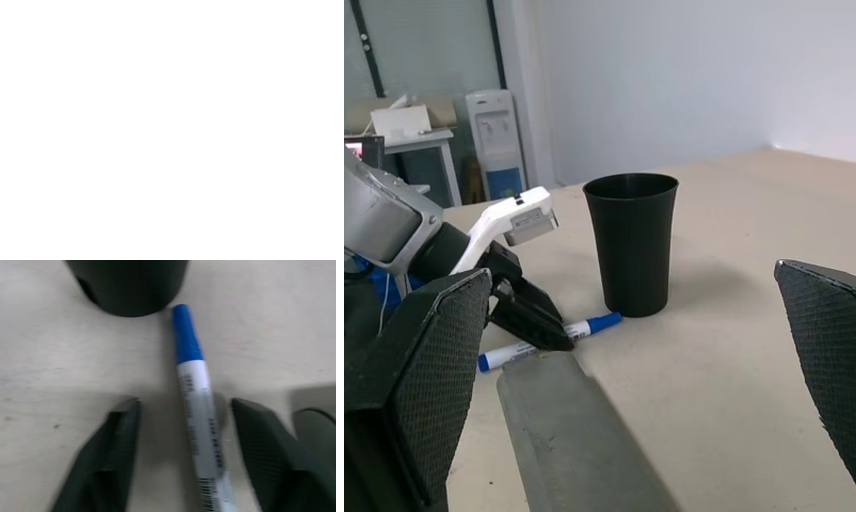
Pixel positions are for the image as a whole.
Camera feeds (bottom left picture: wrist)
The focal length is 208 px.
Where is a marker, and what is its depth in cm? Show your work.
Position in the image: (196, 407)
Edges: (184, 412), (215, 406)
Apparent size = √((215 - 184)² + (412 - 406)²) = 32 px
Real size ≈ 1.4 cm
Distance from the camera = focal length × real size / apparent size = 208 × 1.4 / 32 = 9.1 cm
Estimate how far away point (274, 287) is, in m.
0.129
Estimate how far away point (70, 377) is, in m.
0.104
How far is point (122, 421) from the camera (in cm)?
7.8
